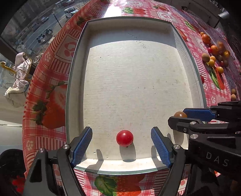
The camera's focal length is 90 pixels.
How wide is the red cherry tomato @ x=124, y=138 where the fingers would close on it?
2.3 cm

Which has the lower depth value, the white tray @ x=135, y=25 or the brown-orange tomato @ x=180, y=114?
the brown-orange tomato

